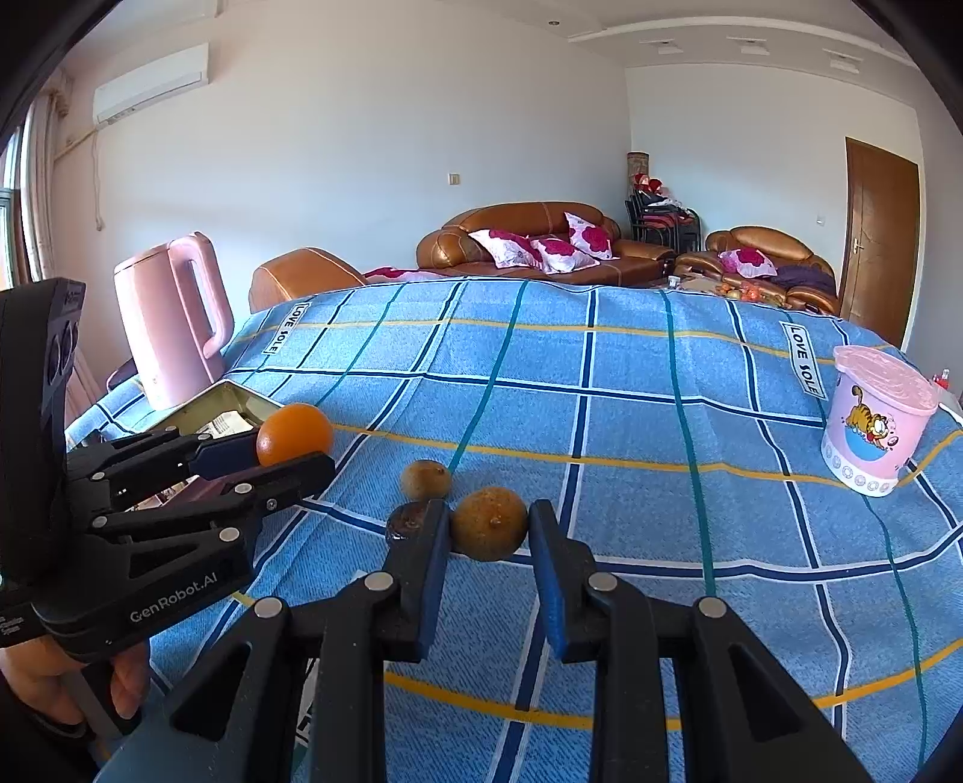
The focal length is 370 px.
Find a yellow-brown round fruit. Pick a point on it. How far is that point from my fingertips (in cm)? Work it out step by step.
Where the fingertips would meet: pixel (488, 516), depth ≈ 12.9 cm
Yellow-brown round fruit: pixel (489, 523), depth ≈ 11.1 cm
Forward = object depth − fingertip depth = 11.1 − 12.9 = -1.8 cm
Right of the fingertips ≈ 0.0 cm
Down from the fingertips ≈ -0.3 cm
Total distance = √(forward² + right² + down²) = √((-1.8)² + 0.0² + (-0.3)²) = 1.8 cm
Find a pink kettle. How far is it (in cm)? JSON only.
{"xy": [175, 352], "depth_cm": 34.9}
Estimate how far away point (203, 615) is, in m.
0.137
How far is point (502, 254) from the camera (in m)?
2.136
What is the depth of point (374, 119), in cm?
179.7
